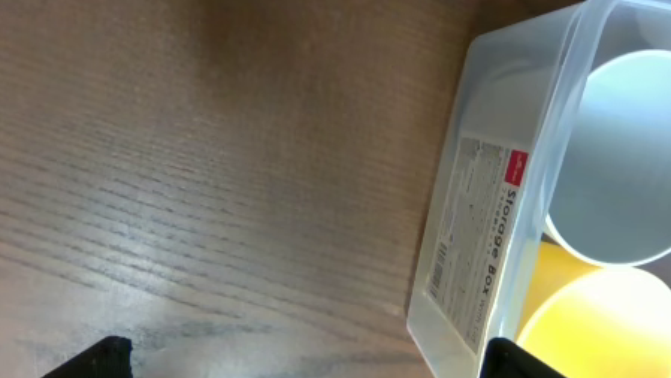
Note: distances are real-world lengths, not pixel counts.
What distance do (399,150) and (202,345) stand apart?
5.68 inches

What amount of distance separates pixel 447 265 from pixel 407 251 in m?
0.045

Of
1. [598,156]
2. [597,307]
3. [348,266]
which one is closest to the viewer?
[597,307]

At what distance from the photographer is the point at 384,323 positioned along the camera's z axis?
0.889 ft

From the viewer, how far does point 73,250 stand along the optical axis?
223 millimetres

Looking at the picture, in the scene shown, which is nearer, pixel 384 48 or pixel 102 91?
pixel 102 91

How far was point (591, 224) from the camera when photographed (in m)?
0.198

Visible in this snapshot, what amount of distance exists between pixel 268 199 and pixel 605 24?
6.10 inches

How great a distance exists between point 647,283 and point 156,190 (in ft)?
0.684

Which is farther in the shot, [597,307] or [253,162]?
[253,162]

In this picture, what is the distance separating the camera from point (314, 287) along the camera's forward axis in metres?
0.256

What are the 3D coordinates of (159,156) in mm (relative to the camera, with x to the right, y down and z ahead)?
(-83, -15, 223)

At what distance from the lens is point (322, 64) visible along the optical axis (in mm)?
232

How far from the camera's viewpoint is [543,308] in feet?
0.592

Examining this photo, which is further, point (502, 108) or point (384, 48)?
point (384, 48)

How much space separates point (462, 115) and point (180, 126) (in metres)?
0.138

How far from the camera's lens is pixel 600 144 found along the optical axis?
225 millimetres

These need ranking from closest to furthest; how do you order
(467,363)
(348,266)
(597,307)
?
1. (467,363)
2. (597,307)
3. (348,266)

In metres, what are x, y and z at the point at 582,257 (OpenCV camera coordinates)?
(0.086, 0.024, 0.175)

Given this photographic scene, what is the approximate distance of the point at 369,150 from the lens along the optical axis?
247mm

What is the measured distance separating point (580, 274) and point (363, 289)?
11.0 cm

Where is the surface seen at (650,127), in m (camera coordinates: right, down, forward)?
(0.128, -0.025, 0.206)

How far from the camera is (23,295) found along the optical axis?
0.221 m
